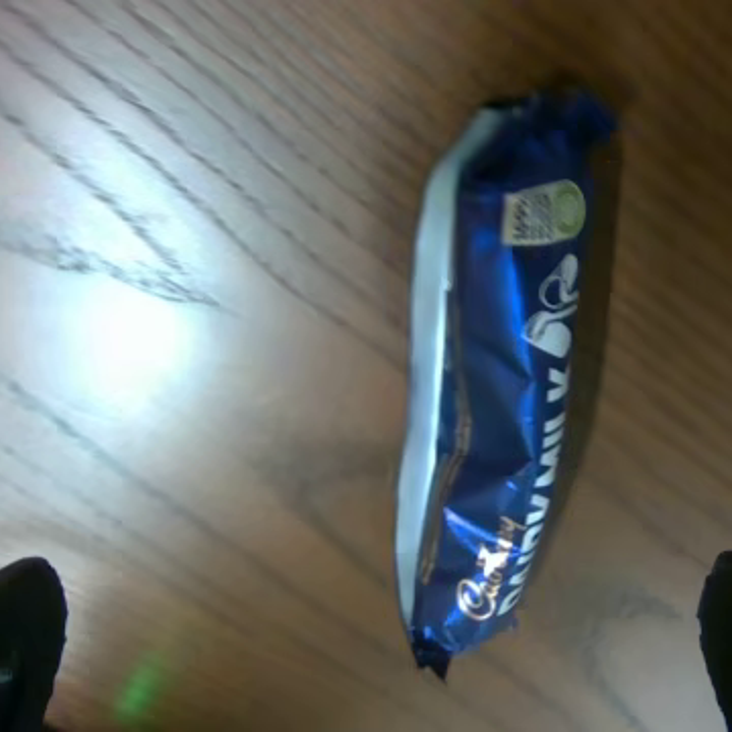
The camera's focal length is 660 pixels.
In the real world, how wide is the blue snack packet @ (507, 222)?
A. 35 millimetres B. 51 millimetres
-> A
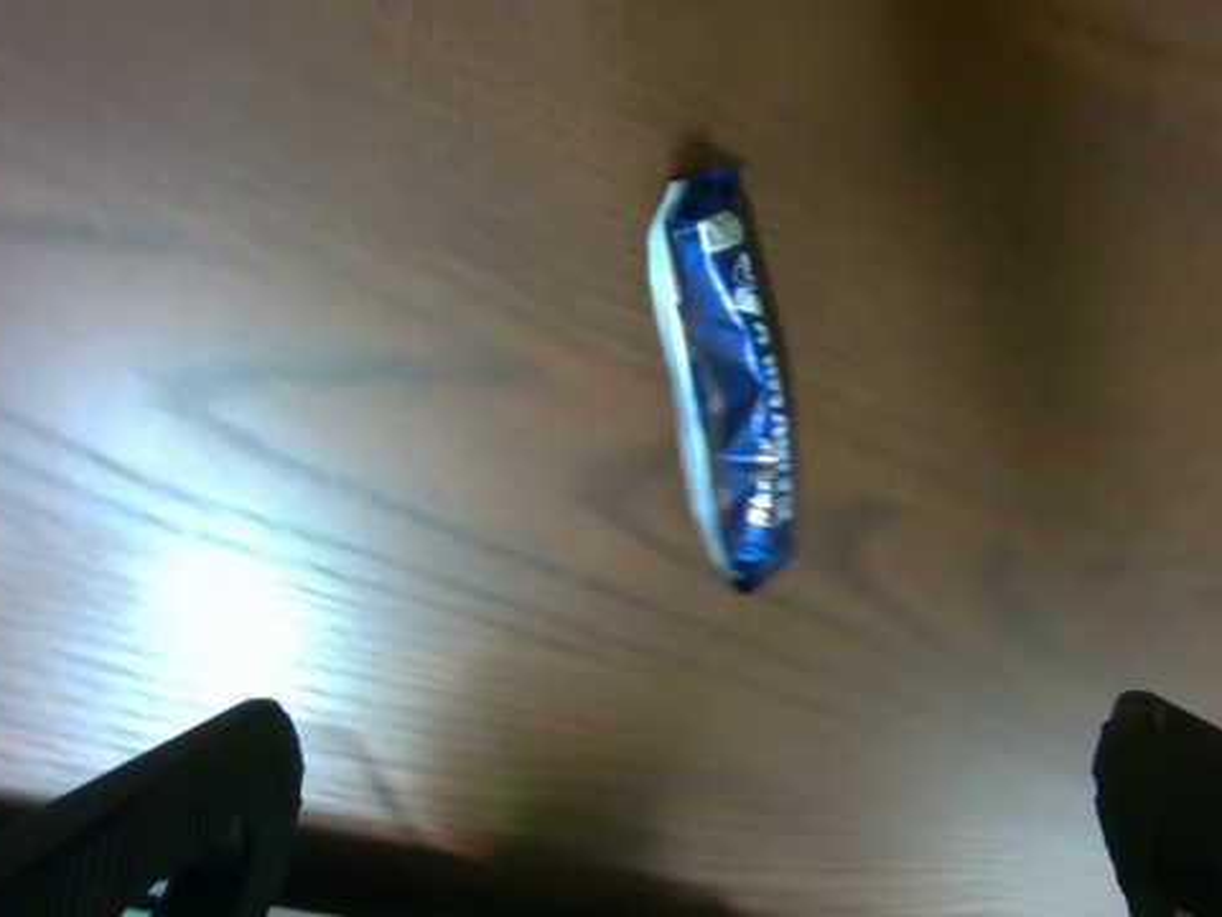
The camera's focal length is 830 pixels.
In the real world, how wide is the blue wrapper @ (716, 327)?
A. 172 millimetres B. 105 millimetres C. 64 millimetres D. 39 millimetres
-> D
